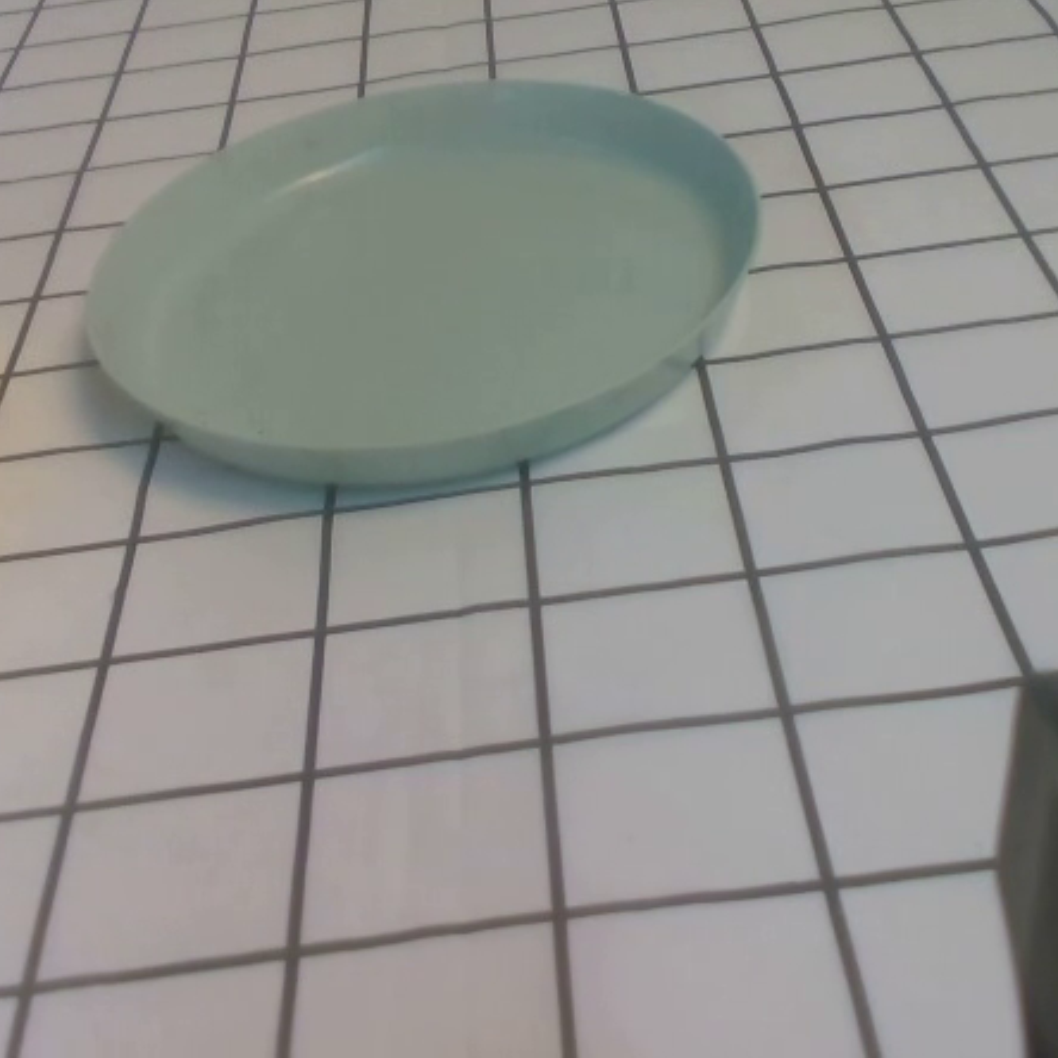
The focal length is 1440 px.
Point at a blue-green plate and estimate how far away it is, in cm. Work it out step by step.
Position in the image: (422, 272)
Edges: (101, 367), (757, 203)
Size in the image = √((757 - 101)² + (367 - 203)²) = 676 px
Actual size ≈ 18.3 cm
Depth = focal length · actual size / size in the image = 1440 · 18.3 / 676 = 39.0 cm
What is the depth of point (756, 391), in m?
0.37
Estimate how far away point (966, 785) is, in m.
0.28
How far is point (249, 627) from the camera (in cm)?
32.9
